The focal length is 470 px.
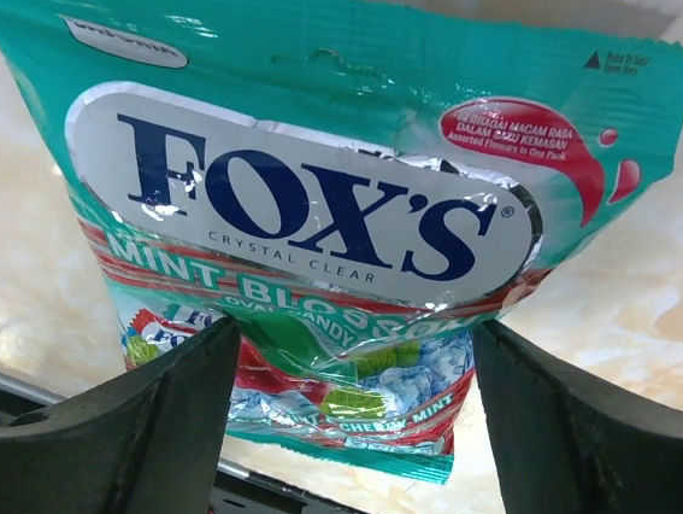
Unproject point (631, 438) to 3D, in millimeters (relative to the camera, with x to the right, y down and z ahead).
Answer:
(39, 25, 61)

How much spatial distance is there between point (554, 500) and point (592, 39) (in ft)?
0.275

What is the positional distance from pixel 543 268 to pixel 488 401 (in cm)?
4.7

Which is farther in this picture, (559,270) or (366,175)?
(559,270)

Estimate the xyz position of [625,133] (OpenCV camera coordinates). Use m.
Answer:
(0.052, -0.023, 0.084)

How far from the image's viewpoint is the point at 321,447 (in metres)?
0.182

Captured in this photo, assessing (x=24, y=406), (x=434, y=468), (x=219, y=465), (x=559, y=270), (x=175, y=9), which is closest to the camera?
(x=175, y=9)

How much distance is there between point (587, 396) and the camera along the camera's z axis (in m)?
0.083

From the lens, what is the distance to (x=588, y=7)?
3.47 inches

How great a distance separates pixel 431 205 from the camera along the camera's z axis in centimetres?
9.3

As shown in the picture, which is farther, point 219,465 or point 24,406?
point 219,465

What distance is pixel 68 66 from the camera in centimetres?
9.0

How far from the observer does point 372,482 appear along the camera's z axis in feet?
0.869

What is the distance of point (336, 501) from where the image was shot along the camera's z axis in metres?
0.297

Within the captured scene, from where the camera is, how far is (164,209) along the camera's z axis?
0.105 metres

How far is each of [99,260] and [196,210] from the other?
1.68 inches

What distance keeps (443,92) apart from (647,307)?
4.07 inches

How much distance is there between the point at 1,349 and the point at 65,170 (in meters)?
0.160

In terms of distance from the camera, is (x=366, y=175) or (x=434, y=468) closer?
(x=366, y=175)

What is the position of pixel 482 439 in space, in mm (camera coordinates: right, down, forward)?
(65, 84, 212)

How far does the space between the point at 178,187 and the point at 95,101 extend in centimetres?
2.2

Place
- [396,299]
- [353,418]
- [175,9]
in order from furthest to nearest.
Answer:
[353,418]
[396,299]
[175,9]

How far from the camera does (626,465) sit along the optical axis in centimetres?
6.2
